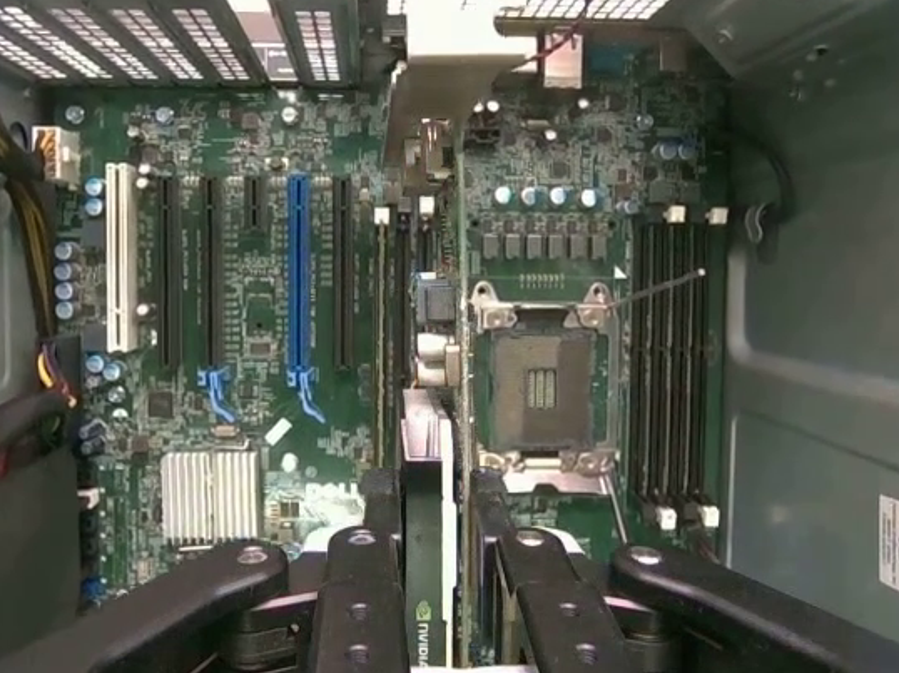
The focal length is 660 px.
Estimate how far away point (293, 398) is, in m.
0.313
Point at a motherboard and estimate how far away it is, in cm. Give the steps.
Position in the image: (258, 296)
Edges: (82, 345), (719, 299)
Size in the image = √((719 - 82)² + (345 - 299)²) = 639 px
Actual size ≈ 30.5 cm
Depth = focal length × actual size / size in the image = 660 × 30.5 / 639 = 31.5 cm
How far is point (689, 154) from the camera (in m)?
0.312
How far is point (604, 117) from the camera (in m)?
0.315
